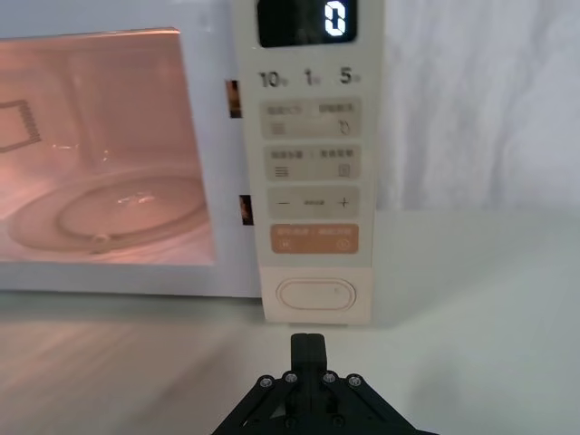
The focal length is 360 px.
Prompt: What's the range from the camera to the button in centimeters?
Response: About 27.2 centimeters

Prompt: What does the button measure lengthwise in centimeters?
Response: About 6.0 centimeters

